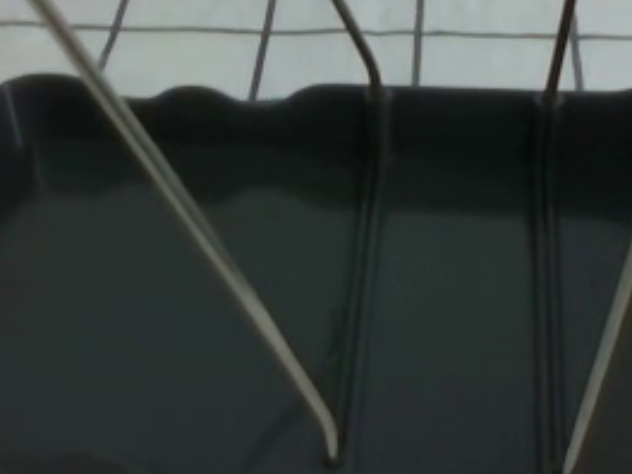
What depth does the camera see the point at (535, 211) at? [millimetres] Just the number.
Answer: 403
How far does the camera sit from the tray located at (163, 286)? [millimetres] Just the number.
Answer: 381
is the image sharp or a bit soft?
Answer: It's a bit soft, with blurry edges and little fine detail.
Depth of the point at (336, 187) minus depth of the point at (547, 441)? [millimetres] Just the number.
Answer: 71
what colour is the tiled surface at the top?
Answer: White or pale grey
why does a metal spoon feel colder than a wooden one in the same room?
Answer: Metal conducts heat away from your hand faster than wood does.
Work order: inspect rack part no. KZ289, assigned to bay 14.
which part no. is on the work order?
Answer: The part number is KZ289.
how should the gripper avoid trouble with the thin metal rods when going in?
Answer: Approach slowly, don't snag or bend them
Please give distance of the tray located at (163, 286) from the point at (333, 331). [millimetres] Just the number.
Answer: 48
